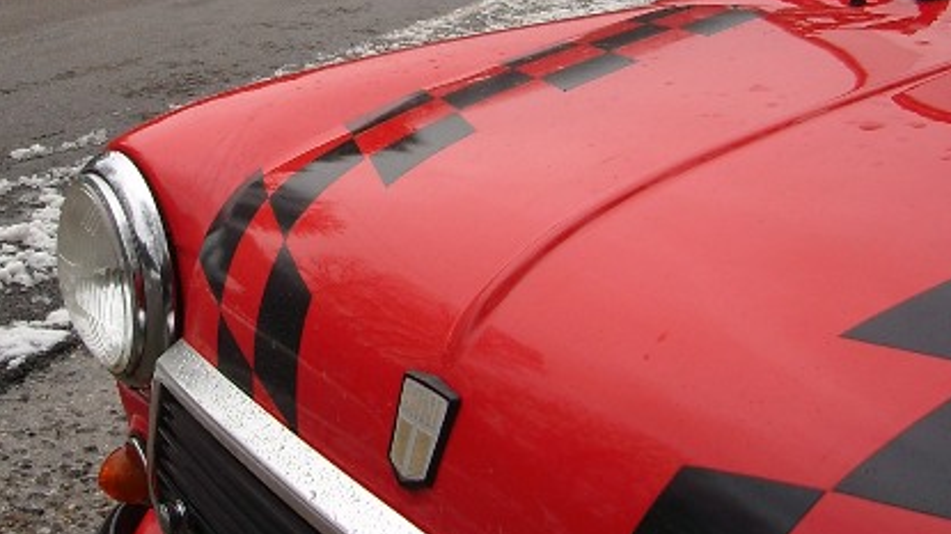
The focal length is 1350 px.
Question: Estimate depth: the hood badge. Measure in cm. A rough figure will do.
Answer: 85 cm

Question: What would the hood badge measure tip to tip (cm)? A rough figure will do.
Answer: 7 cm

Question: Please estimate the real-world length of the car headlight near (118, 267), taking its longest visible dimension. Measure in cm. A rough figure will do.
Answer: 17 cm

